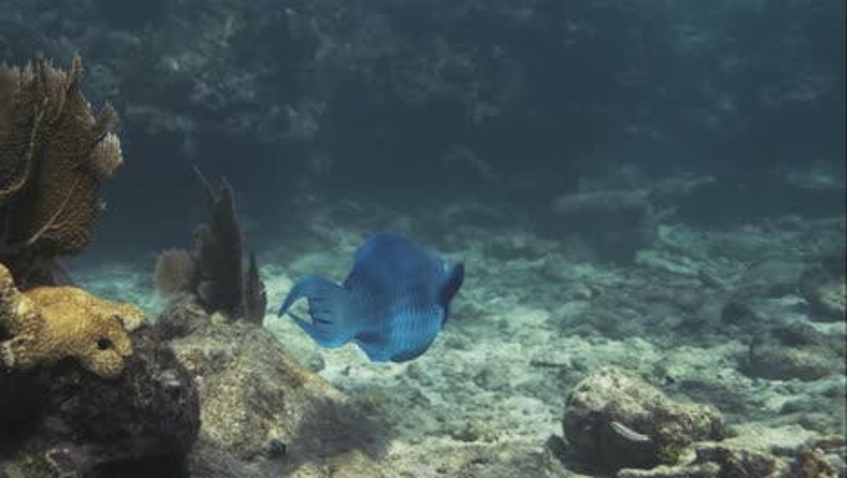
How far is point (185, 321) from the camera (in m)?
4.812
